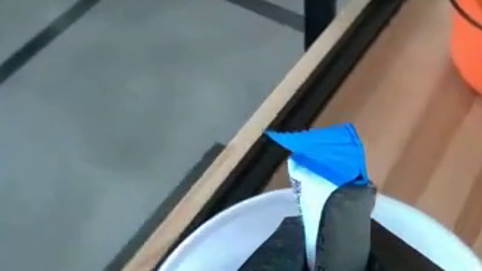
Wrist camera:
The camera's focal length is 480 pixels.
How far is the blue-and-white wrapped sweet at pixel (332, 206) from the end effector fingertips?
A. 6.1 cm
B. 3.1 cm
B
